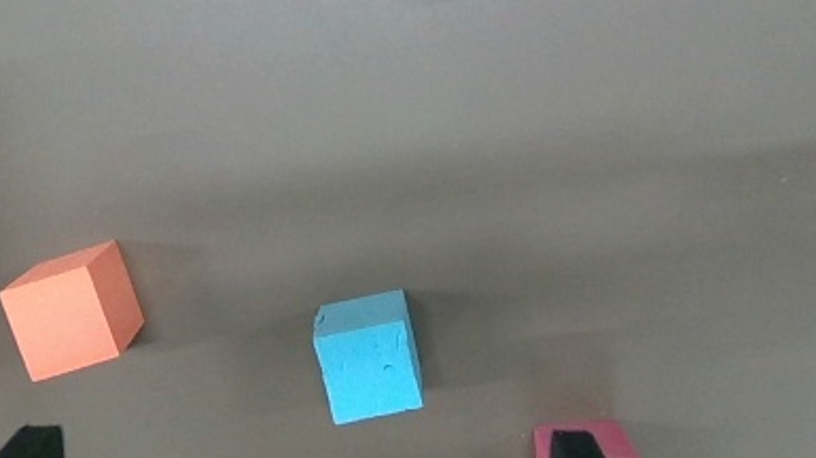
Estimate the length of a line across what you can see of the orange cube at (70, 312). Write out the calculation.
Real span ≈ 7.9 cm
Edges: (12, 333), (132, 290)
Apparent span = √((132 − 12)² + (333 − 290)²) = 127 px
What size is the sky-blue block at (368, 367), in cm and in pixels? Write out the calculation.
Real span ≈ 7.4 cm
Edges: (355, 300), (378, 415)
Apparent span = √((378 − 355)² + (415 − 300)²) = 117 px
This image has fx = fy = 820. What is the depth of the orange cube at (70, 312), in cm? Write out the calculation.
Depth = focal length × real span ÷ apparent span = 820 × 7.9 ÷ 127 = 51.0 cm
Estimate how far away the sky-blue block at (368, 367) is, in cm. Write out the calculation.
Depth = focal length × real span ÷ apparent span = 820 × 7.4 ÷ 117 = 51.9 cm
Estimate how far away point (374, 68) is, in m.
0.54
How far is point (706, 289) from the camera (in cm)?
56.3
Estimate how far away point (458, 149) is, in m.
0.55
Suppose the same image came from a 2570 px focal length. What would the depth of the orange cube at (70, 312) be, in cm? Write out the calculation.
Depth = focal length × real span ÷ apparent span = 2570 × 7.9 ÷ 127 = 159.9 cm
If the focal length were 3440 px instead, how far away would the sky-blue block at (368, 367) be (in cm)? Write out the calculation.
Depth = focal length × real span ÷ apparent span = 3440 × 7.4 ÷ 117 = 217.6 cm
